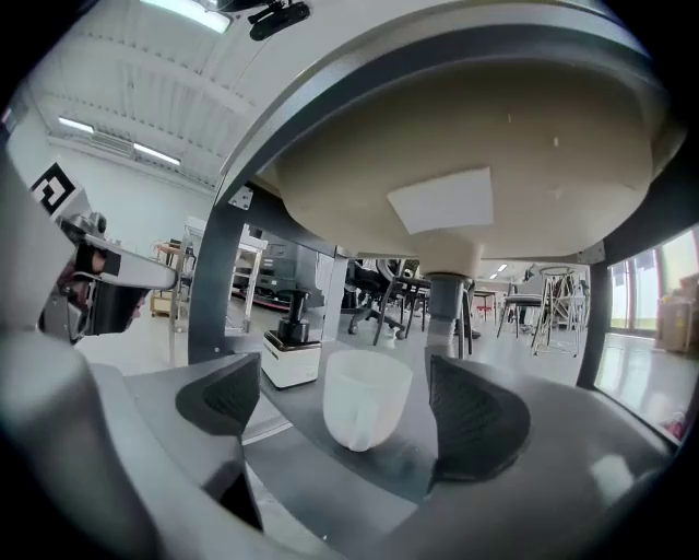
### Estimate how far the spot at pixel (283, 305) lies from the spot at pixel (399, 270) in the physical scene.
97 centimeters

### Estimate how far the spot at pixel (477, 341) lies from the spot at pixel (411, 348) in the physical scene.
78 centimeters

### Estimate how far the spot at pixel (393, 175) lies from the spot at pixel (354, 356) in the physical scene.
17 centimeters

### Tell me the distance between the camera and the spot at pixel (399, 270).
112 centimeters

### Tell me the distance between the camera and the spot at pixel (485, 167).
8 centimeters

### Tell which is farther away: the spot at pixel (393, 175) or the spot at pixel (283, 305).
the spot at pixel (283, 305)

